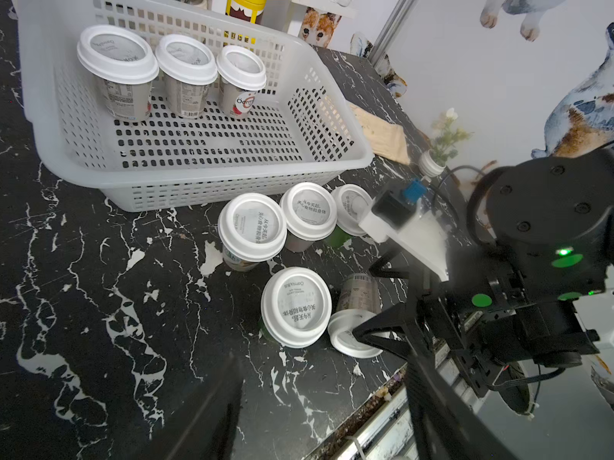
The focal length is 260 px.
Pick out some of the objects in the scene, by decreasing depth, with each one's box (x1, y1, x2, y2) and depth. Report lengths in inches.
beige cloth: [348, 102, 410, 165], 24.3 in
white flower vase: [418, 150, 445, 178], 24.0 in
white plastic basket: [18, 0, 373, 211], 18.3 in
white lidded paper cup: [325, 184, 372, 248], 14.3 in
white lidded paper cup: [217, 45, 267, 118], 13.9 in
white lidded paper cup: [280, 182, 337, 252], 12.6 in
white lidded paper cup: [327, 273, 382, 358], 12.3 in
white lidded paper cup: [155, 34, 218, 119], 12.3 in
white lidded paper cup: [77, 25, 159, 122], 10.7 in
white lidded paper cup: [218, 193, 287, 271], 10.7 in
white lidded paper cup: [261, 267, 332, 348], 10.0 in

